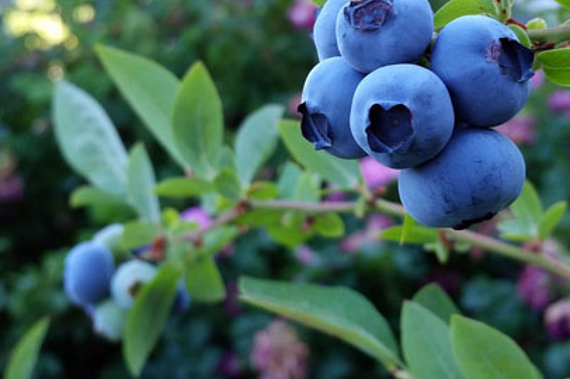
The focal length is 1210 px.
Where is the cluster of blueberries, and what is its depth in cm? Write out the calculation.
Position in the image: (419, 100)
Edge pixels: (323, 4), (514, 198)
Size in pixels = √((514 − 323)² + (198 − 4)²) = 272 px
Real size ≈ 3.4 cm
Distance from the camera = focal length × real size ÷ size in pixels = 1210 × 3.4 ÷ 272 = 15.1 cm
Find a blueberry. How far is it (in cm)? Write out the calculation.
Position in the image: (464, 180)
Edge pixels: (405, 207), (521, 155)
Size in pixels = √((521 − 405)² + (207 − 155)²) = 127 px
Real size ≈ 1.6 cm
Distance from the camera = focal length × real size ÷ size in pixels = 1210 × 1.6 ÷ 127 = 15.2 cm
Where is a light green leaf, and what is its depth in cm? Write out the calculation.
Position in the image: (327, 313)
Edge pixels: (240, 280), (395, 341)
Size in pixels = √((395 − 240)² + (341 − 280)²) = 167 px
Real size ≈ 3.2 cm
Distance from the camera = focal length × real size ÷ size in pixels = 1210 × 3.2 ÷ 167 = 23.2 cm
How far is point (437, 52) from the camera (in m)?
0.15
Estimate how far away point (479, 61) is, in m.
0.15
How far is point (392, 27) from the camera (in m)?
0.15
